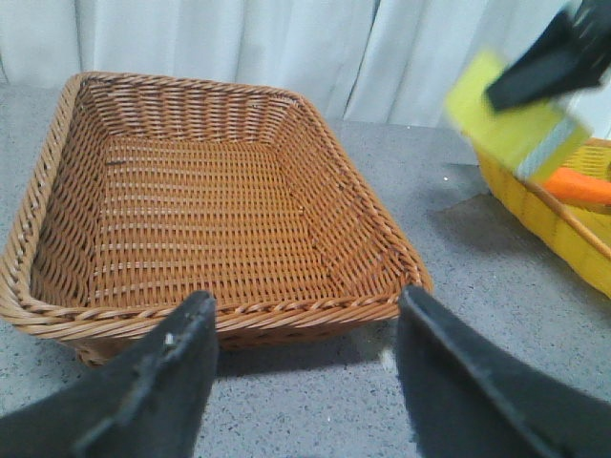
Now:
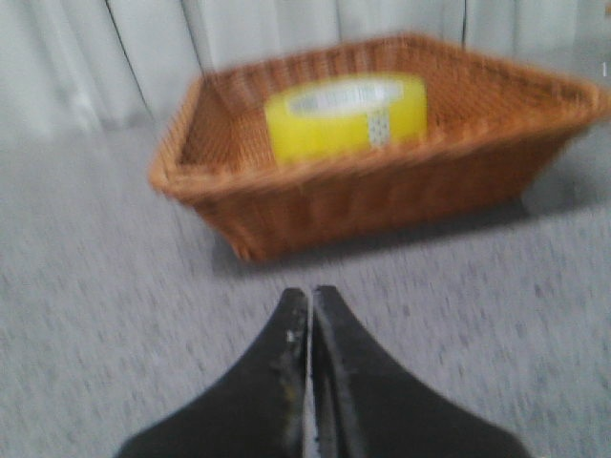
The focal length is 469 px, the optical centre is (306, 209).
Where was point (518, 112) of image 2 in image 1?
[363, 252]
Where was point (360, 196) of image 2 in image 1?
hidden
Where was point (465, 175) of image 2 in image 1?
[298, 333]
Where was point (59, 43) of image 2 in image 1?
out of view
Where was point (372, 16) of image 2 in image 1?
[276, 51]
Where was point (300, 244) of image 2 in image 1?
hidden
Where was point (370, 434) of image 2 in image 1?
on the gripper
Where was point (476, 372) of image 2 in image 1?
out of view
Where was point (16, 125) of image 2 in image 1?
out of view
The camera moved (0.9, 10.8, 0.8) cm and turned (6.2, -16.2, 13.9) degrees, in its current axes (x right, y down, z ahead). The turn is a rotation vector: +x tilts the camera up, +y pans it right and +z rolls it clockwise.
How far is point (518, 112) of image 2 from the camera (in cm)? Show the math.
Same point in image 1: (363, 252)
Lens distortion: small
Corrected for the turn = (363, 252) rotated by (-6.2, 16.2, -13.9) degrees = (524, 276)
Shift in y = 276 - 112 = 164 px
Pixels from centre = 276 - 209 = 67 px
Depth = (focal length * move down - pixels from centre * move ahead) / shift = (469 * 10.8 - 67 * 0.8) / 164 = (5065.2 - 53.6) / 164 = 5011.6 / 164 = 30.6 cm
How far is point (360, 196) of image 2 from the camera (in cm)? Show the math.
Same point in image 1: hidden, so can't triangulate
Estimated depth: about 23.8 cm
